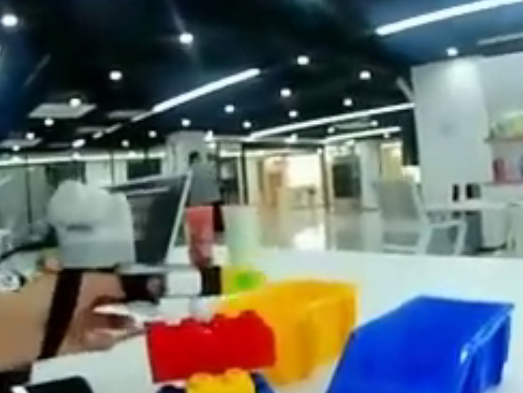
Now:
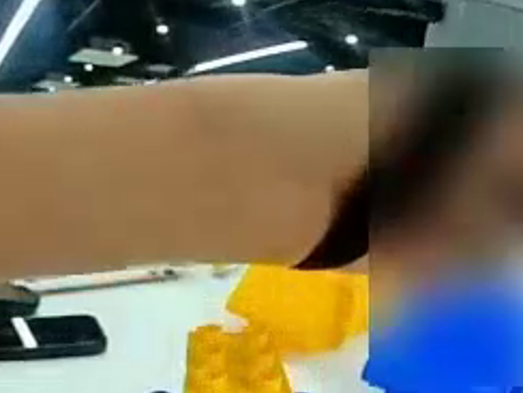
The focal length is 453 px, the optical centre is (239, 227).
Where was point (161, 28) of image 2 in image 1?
[115, 75]
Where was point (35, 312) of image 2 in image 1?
[30, 379]
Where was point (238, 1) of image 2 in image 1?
[186, 38]
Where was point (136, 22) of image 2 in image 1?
[89, 71]
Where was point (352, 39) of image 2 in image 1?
[304, 60]
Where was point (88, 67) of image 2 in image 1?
[49, 122]
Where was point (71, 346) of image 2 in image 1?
out of view
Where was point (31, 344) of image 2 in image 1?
out of view
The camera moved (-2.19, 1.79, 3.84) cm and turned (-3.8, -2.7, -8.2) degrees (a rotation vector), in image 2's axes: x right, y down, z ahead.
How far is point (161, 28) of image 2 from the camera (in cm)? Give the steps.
Same point in image 1: (115, 75)
Lens distortion: too large to triangulate
Depth ≈ 466.2 cm
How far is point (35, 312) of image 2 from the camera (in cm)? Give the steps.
Same point in image 1: (30, 379)
Lens distortion: too large to triangulate
Depth ≈ 47.3 cm
